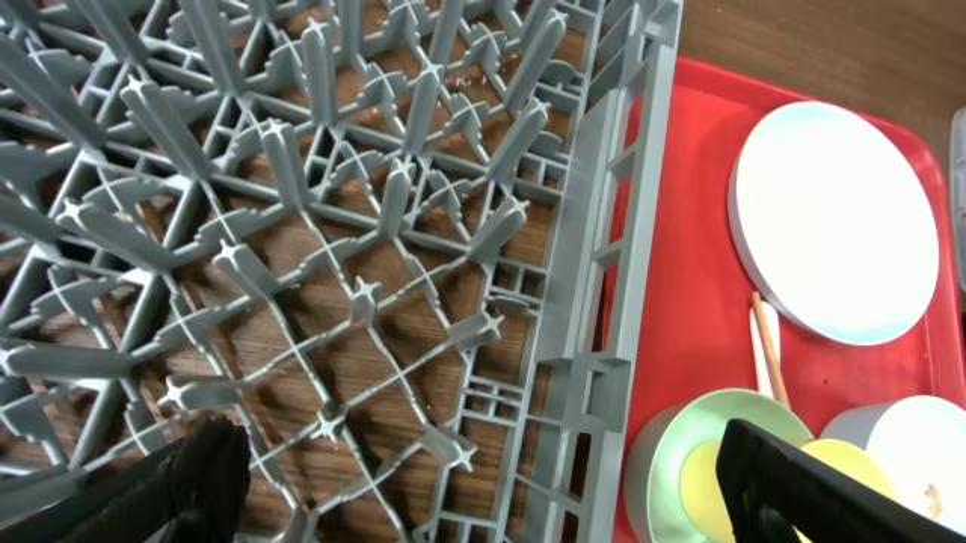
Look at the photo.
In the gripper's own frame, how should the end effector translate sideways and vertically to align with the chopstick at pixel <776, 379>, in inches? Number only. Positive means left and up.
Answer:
-7.7, -5.3
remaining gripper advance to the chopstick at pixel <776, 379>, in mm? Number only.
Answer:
190
